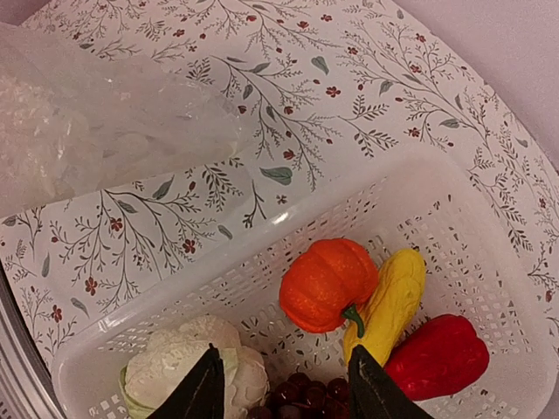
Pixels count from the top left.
How far to go forward till I'm level with the orange pumpkin at pixel 333,278? -> 93 millimetres.
What's the along-axis gap between the gripper tips and the white basket at pixel 410,200? -> 159 millimetres.
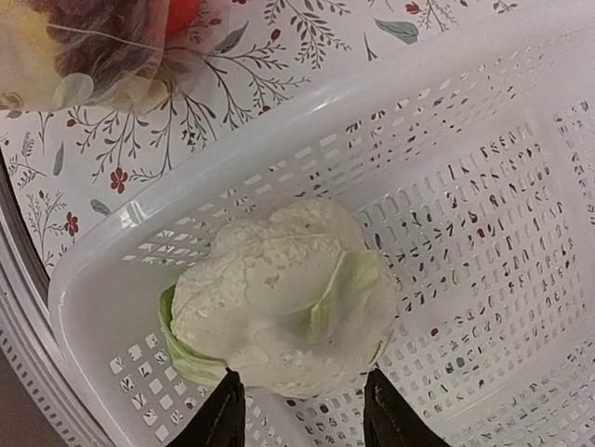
How far to go forward till I'm level with the red pepper at pixel 180,16? -> 160 millimetres.
What's the along-axis gap between the gripper tips and the cauliflower at pixel 288,306? -> 25 millimetres.
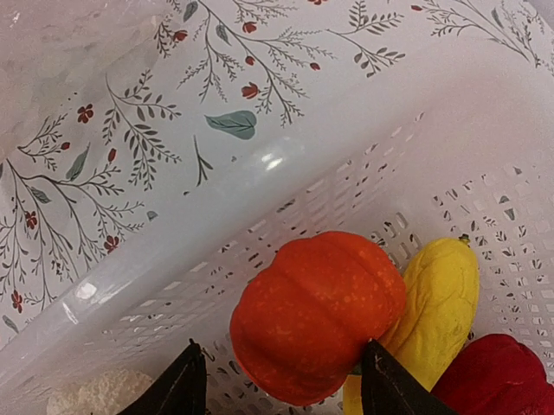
How far to go forward till I'm level with the orange pumpkin at pixel 344,287? -> 8 millimetres.
What's the along-axis gap between the gripper tips and the white basket at pixel 434,151? -> 111 millimetres.
